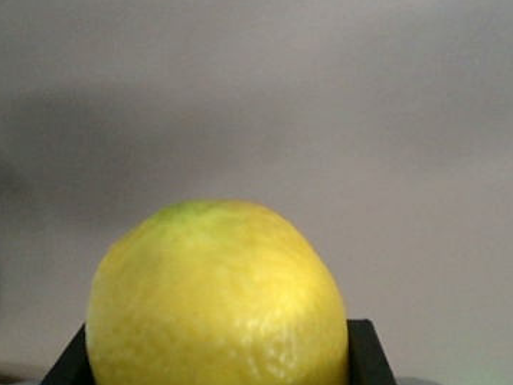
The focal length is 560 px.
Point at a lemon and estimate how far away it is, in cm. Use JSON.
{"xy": [219, 339], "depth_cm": 12.0}
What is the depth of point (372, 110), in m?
0.28
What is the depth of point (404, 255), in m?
0.33
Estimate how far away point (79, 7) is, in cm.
24.4
